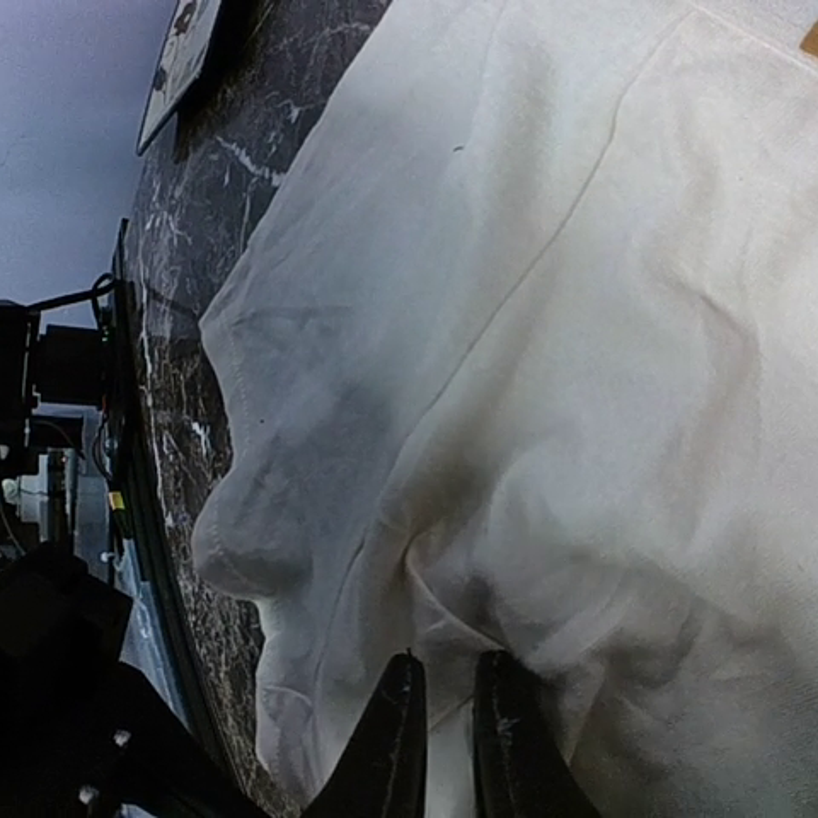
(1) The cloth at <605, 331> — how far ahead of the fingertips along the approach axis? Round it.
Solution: Approximately 2 centimeters.
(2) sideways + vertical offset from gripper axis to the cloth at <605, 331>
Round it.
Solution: 2 centimeters right; 6 centimeters up.
